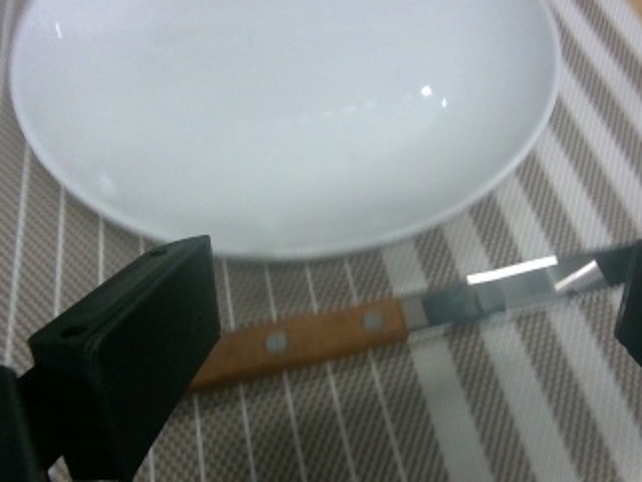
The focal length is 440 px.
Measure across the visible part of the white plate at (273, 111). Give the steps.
Physical span ≈ 16.8 cm
Edges: (23, 129), (540, 129)
Span in the image = 540 − 23 = 517 px
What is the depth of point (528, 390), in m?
0.127
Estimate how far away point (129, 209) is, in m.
0.128
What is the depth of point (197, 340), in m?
0.082
